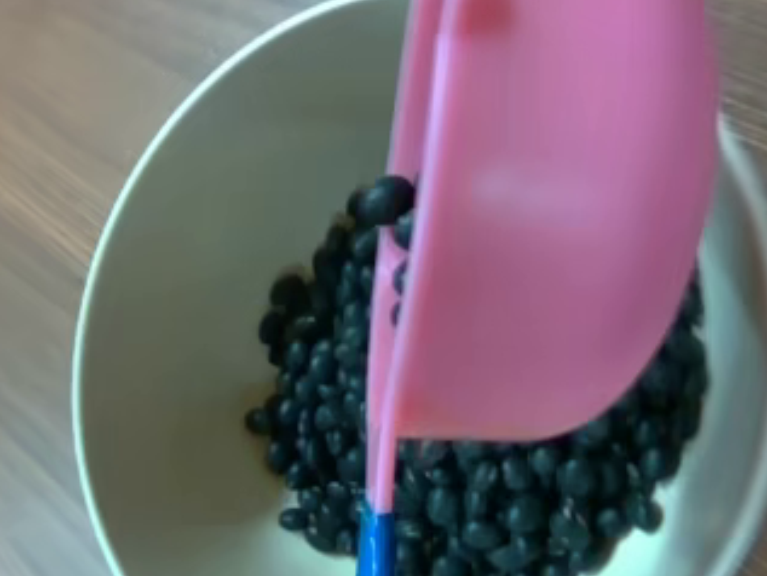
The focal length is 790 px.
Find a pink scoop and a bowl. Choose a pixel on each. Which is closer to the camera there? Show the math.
Pink scoop: pixel (557, 71), depth ≈ 7.5 cm
Bowl: pixel (267, 146), depth ≈ 21.8 cm
Compare the depths: 7.5 < 21.8
Answer: pink scoop
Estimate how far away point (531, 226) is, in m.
0.077
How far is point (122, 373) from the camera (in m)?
0.215
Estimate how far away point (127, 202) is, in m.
0.206
